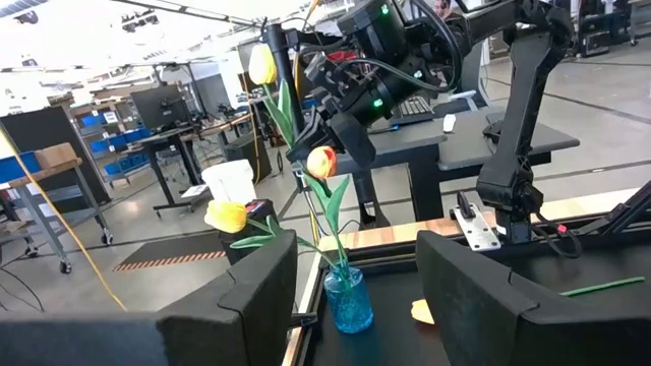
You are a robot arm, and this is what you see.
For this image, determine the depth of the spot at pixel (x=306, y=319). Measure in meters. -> about 0.528 m
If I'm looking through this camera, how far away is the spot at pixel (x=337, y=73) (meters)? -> about 0.388 m
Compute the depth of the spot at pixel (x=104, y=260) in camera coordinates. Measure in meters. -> about 3.212 m
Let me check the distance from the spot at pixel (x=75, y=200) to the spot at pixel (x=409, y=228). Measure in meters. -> about 4.081 m
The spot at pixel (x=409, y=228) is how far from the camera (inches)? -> about 30.0 in
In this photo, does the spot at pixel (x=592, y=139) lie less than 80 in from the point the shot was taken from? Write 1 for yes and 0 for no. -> 0
